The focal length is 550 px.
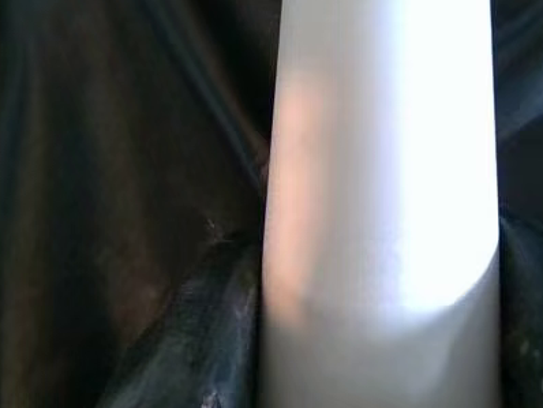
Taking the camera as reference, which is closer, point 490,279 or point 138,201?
point 490,279

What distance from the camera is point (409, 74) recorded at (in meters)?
0.077

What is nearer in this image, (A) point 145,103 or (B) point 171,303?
(B) point 171,303

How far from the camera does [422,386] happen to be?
69mm

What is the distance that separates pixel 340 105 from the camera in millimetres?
78

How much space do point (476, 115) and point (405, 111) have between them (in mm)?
13

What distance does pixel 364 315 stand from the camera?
0.231 ft

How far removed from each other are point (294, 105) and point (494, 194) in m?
0.034

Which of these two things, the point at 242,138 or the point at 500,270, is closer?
the point at 500,270

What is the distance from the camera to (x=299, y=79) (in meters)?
0.085

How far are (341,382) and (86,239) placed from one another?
65 millimetres

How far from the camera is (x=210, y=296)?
7.6 centimetres

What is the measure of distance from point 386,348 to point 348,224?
17mm

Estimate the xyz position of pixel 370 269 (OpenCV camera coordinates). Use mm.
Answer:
(13, 9, 71)

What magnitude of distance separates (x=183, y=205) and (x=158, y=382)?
5.3 cm

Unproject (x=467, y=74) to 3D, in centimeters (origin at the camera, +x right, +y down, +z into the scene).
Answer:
(3.0, -2.0, 8.1)

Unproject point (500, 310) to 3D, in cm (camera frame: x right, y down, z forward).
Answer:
(3.2, 1.5, 7.5)

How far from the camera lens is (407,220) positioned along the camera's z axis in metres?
0.072

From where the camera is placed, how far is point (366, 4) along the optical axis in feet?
0.263

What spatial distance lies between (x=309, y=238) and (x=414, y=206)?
0.049 feet

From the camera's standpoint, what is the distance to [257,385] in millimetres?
79
